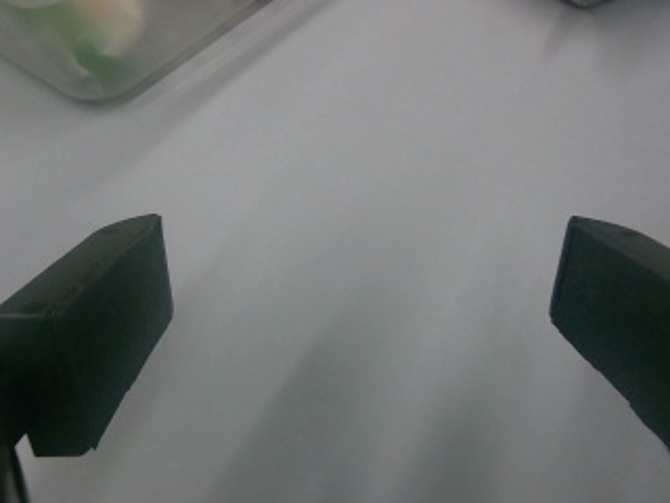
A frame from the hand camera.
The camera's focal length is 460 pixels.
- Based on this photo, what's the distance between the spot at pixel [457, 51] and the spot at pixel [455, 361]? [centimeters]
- about 15.0cm
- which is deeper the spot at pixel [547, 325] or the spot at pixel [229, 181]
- the spot at pixel [229, 181]
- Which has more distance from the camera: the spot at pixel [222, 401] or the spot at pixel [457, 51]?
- the spot at pixel [457, 51]
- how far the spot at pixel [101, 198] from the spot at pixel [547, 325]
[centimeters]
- about 16.3cm
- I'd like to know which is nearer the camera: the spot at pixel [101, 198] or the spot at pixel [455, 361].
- the spot at pixel [455, 361]
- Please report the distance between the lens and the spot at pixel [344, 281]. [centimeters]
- about 14.6cm
